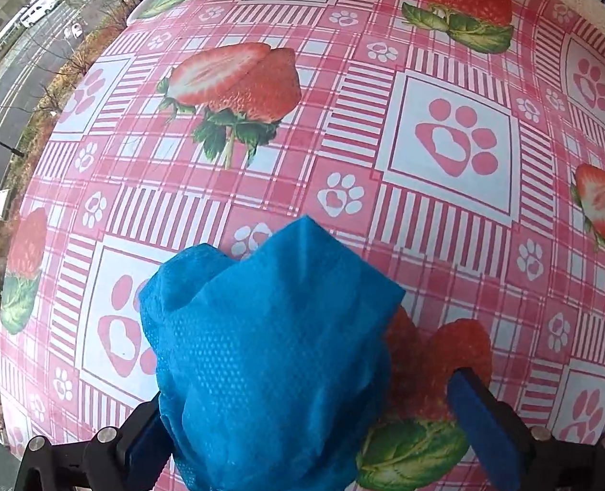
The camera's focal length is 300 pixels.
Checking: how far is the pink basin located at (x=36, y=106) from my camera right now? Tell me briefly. I'd need a view that shows the pink basin, and this one doesn't.
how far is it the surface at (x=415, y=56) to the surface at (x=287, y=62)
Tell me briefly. Best guess: 7.1 centimetres.
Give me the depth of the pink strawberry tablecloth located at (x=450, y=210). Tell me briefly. Roughly 11.4 centimetres from the viewpoint.
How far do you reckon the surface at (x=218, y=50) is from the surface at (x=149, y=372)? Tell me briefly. ~17.4 centimetres
